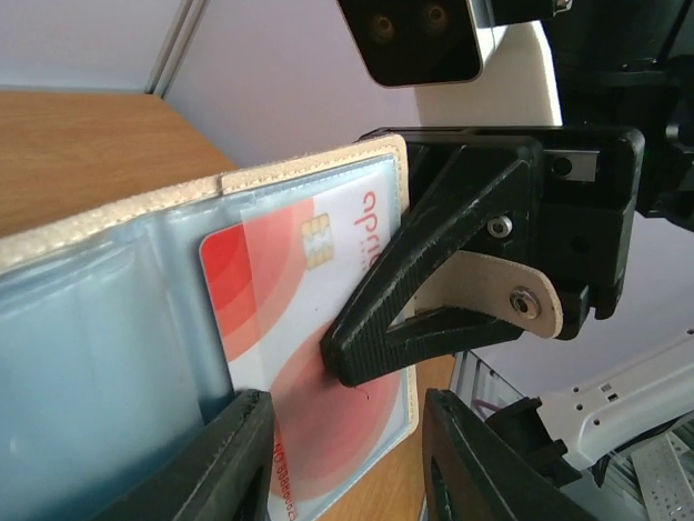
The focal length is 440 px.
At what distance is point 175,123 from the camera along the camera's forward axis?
73.7 centimetres

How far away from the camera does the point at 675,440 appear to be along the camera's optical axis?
31.69 inches

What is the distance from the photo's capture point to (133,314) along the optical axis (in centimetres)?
7.2

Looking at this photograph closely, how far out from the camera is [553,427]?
411 millimetres

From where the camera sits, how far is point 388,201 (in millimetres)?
113

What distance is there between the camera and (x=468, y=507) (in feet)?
0.227

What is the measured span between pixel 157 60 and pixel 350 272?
82.0cm

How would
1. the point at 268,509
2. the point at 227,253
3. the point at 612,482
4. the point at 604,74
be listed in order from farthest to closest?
the point at 612,482
the point at 604,74
the point at 268,509
the point at 227,253

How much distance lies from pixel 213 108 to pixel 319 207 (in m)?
0.765

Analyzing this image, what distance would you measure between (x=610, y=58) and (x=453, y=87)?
0.244ft

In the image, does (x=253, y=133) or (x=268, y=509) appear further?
(x=253, y=133)

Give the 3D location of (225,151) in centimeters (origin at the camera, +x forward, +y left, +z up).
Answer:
(78.9, 22.1, 19.9)

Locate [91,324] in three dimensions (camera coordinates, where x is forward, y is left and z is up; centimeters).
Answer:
(6.7, 4.0, -1.0)

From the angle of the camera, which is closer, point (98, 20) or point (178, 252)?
point (178, 252)

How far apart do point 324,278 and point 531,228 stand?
70 mm

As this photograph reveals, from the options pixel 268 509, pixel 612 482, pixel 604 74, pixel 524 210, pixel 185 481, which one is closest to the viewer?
pixel 185 481

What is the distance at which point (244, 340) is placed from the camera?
0.091m

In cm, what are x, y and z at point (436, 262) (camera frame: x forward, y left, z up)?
(11.5, -2.4, -0.1)

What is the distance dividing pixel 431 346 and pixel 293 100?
67.3 cm

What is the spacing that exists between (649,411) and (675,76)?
0.308m

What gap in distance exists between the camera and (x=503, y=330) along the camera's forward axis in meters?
0.140

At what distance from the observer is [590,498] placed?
65.2 cm

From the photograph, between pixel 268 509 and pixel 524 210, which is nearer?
pixel 268 509
